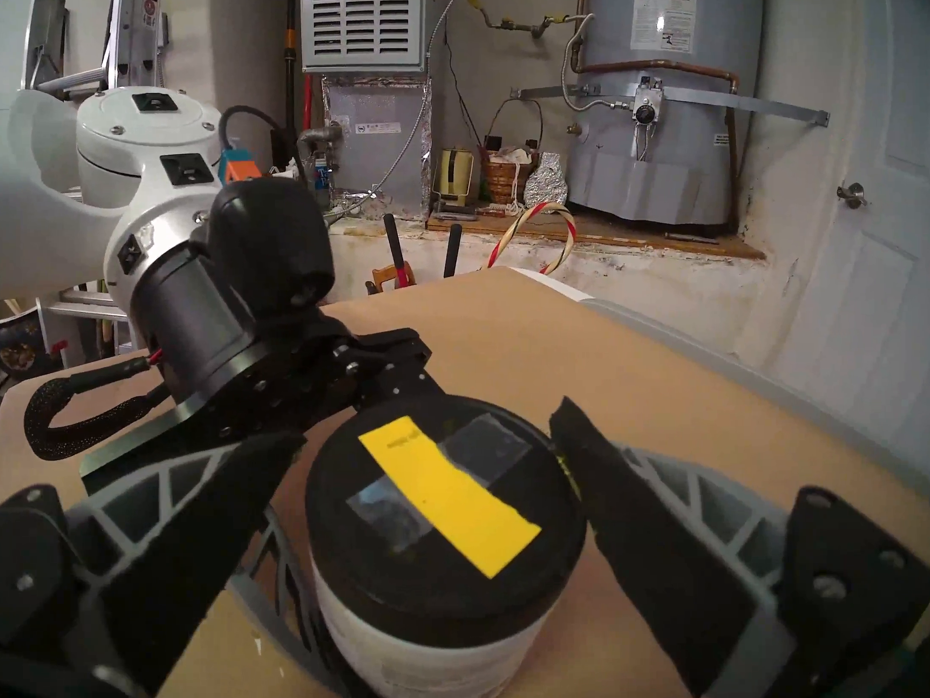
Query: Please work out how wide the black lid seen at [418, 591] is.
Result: Close to 6.3 centimeters.
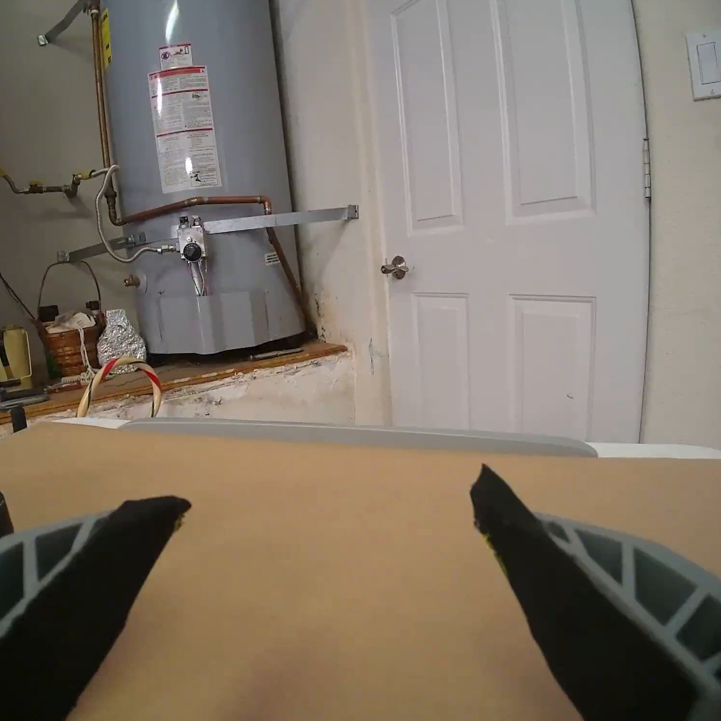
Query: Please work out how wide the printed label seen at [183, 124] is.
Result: Close to 19.2 centimeters.
